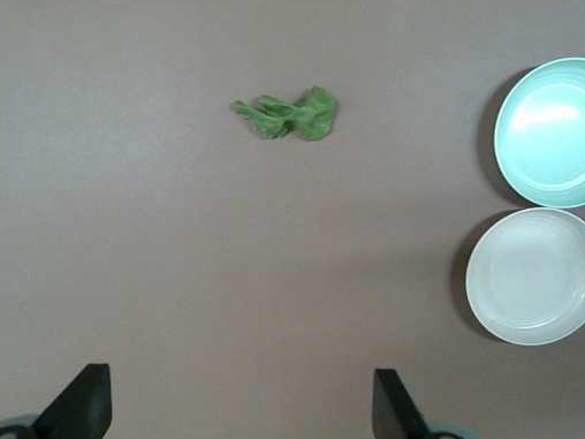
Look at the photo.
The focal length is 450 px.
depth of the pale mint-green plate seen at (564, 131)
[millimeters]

roughly 627 mm

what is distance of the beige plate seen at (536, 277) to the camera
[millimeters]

roughly 653 mm

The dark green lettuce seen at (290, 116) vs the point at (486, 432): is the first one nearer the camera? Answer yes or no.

yes

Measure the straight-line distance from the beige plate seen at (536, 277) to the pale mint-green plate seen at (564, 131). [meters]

roughly 0.206 m

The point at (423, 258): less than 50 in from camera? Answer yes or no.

yes

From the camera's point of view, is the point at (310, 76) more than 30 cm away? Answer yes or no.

yes

